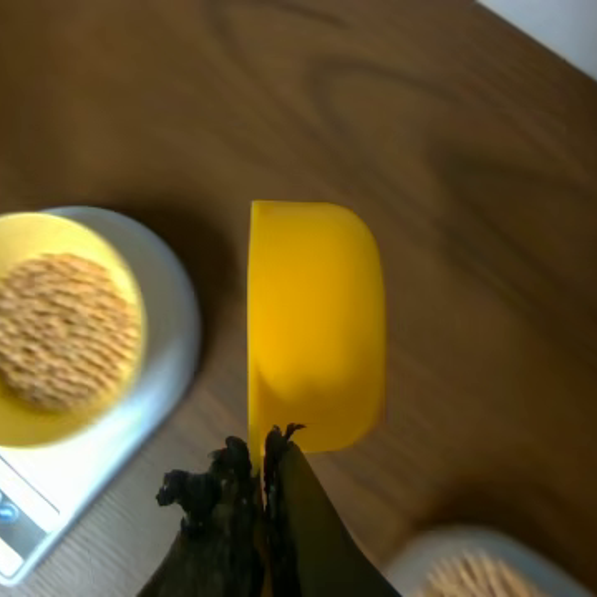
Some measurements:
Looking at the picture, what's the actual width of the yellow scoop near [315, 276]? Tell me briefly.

The yellow scoop near [315, 276] is roughly 29 millimeters across.

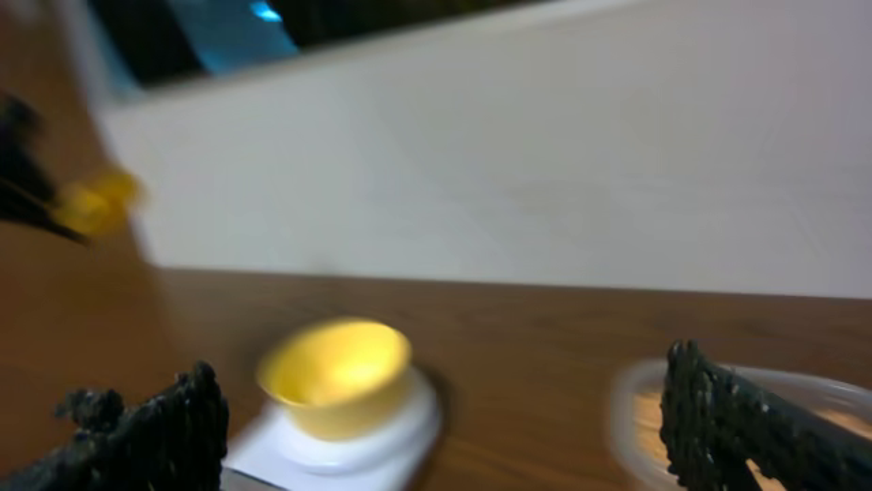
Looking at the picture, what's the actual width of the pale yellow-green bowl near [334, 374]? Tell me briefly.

The pale yellow-green bowl near [334, 374] is roughly 109 millimeters across.

